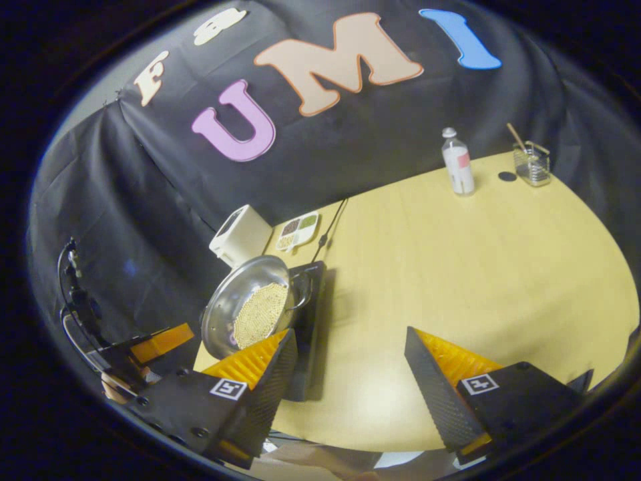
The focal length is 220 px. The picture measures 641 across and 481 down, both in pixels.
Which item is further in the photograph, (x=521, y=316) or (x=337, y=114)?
(x=337, y=114)

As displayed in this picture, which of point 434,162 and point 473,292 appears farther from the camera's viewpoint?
point 434,162

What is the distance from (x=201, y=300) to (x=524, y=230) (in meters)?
1.162

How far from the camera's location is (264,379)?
8.3 centimetres

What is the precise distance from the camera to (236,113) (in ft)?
1.642

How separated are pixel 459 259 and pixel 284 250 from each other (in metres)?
0.530

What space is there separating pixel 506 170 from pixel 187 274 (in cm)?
126.4

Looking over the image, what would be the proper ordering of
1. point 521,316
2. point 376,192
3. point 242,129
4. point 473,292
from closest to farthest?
point 521,316 → point 473,292 → point 242,129 → point 376,192

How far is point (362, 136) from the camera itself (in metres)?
0.512

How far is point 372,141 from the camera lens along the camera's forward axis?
0.520 m

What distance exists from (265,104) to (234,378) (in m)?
0.648

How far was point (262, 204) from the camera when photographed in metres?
0.787

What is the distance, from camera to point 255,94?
44.4 centimetres

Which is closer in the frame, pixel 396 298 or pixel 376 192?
pixel 396 298

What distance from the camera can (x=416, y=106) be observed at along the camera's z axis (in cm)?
40.8

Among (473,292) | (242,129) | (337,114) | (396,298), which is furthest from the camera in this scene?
(242,129)

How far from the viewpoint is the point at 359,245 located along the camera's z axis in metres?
0.522

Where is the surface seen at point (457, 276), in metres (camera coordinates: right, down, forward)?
(0.234, 0.071, 0.313)

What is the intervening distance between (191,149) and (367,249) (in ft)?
2.408

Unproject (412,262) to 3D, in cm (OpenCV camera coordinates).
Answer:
(18.0, 5.0, 39.4)

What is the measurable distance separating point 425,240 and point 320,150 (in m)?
0.400

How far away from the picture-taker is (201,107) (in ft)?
1.584

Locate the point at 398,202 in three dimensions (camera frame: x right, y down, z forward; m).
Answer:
(0.216, -0.123, 0.561)
